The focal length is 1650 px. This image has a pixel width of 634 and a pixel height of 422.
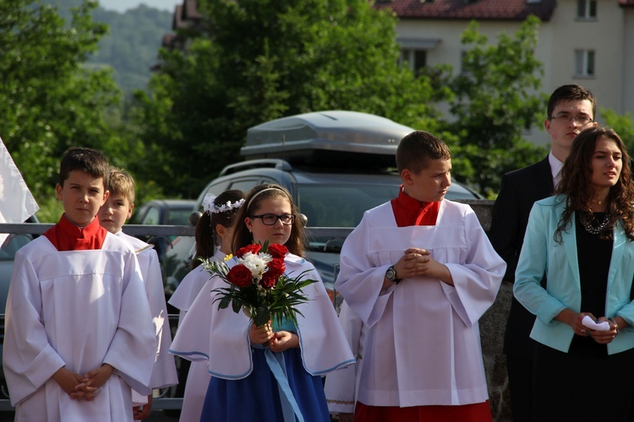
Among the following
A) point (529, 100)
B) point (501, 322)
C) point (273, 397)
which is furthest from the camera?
point (529, 100)

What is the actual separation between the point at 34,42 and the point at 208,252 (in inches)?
1275

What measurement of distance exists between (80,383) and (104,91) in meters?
40.3

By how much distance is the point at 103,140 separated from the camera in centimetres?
4638

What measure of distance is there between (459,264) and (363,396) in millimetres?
841

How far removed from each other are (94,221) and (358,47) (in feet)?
105

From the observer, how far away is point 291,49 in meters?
37.9

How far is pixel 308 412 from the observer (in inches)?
320

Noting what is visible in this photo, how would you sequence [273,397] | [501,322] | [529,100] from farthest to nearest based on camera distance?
[529,100] → [501,322] → [273,397]

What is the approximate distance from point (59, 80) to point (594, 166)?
3688 centimetres

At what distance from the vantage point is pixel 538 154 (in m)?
53.7

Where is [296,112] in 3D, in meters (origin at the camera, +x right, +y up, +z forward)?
(-0.46, 2.21, 37.11)

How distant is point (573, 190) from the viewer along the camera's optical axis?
27.0 ft

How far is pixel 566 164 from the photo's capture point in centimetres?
834

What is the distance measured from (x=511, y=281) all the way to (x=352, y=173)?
5.74m

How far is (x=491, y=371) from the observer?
444 inches

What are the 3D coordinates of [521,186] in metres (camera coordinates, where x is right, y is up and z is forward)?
(1.15, 0.14, 9.35)

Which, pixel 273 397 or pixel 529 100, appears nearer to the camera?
pixel 273 397

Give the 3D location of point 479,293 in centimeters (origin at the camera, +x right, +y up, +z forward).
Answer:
(82, -42, 836)

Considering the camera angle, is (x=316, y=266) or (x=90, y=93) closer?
(x=316, y=266)

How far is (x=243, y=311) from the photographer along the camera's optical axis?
324 inches

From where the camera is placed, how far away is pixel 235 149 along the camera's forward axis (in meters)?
36.5

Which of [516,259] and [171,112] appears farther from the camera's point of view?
[171,112]
